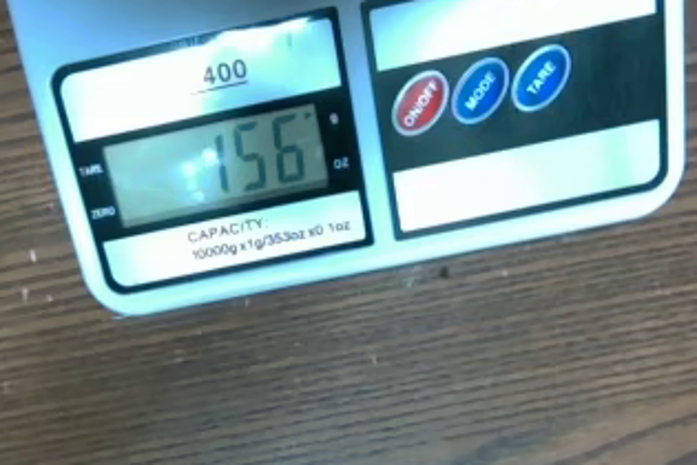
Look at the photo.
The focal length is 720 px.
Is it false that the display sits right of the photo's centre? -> yes
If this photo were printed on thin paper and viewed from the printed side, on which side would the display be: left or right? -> left
